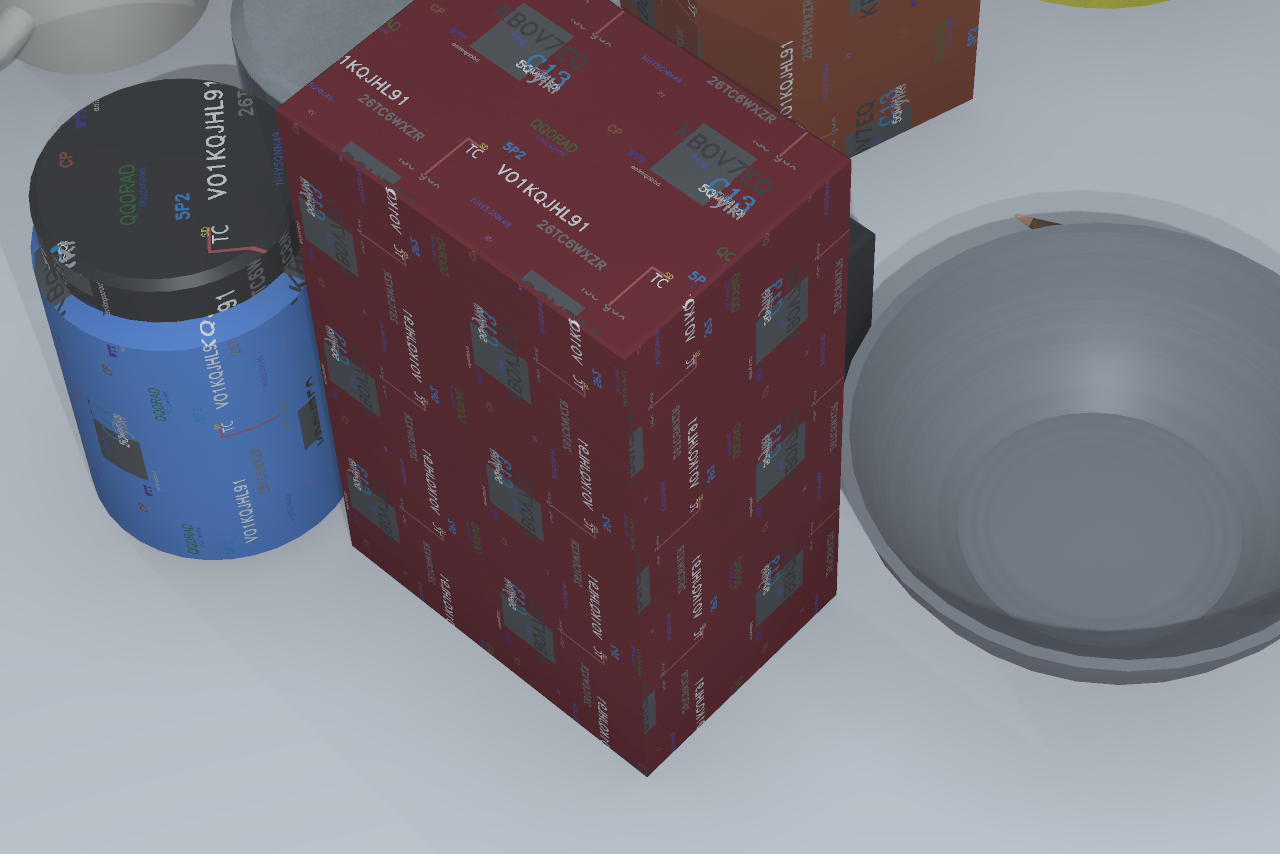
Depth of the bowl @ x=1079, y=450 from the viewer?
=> 834mm
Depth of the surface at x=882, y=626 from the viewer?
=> 810mm
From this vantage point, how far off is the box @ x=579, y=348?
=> 666mm
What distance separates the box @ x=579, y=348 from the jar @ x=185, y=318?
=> 121mm
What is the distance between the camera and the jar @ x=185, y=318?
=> 747mm
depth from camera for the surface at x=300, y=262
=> 761mm
